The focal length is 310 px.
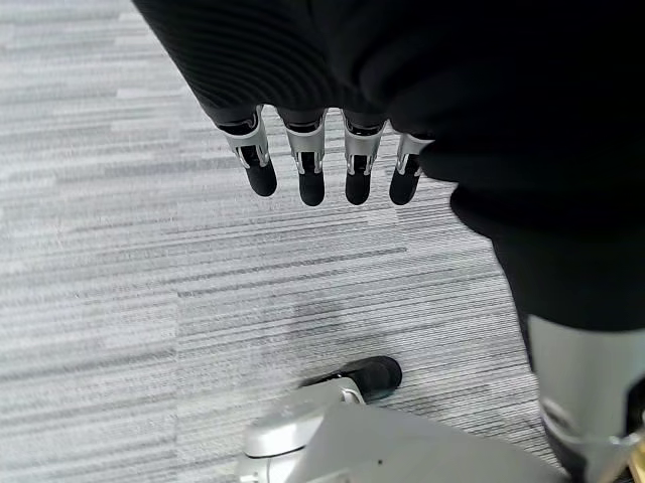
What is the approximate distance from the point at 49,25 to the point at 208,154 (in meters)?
0.547

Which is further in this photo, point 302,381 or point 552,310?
point 302,381

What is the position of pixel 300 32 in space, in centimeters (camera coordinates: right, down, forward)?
(-0.6, -4.7, 6.5)

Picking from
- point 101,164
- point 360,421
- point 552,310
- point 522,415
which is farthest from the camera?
point 101,164

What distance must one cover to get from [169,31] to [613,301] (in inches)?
4.12

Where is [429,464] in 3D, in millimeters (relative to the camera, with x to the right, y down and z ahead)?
(52, 107, 165)

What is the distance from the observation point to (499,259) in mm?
69

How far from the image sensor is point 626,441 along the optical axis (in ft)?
0.250

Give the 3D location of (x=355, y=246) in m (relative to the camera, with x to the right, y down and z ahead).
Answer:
(0.051, -0.027, 0.619)

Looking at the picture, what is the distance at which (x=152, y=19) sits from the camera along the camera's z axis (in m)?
0.067

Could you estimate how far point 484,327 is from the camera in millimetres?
584

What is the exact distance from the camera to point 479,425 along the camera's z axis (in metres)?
0.520

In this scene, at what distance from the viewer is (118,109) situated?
2.214 feet

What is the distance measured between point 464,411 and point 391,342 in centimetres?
15.8

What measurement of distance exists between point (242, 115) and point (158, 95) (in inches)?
30.02

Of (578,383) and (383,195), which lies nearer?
(578,383)

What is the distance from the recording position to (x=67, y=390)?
1.600 ft

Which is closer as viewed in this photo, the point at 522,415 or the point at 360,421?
the point at 360,421

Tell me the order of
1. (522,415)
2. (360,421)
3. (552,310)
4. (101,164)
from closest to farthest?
(552,310) < (360,421) < (522,415) < (101,164)

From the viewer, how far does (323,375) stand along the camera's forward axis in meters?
0.526

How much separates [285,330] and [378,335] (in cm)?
16.4

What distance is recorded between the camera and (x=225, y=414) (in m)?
0.497

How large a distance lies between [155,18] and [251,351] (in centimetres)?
51.6
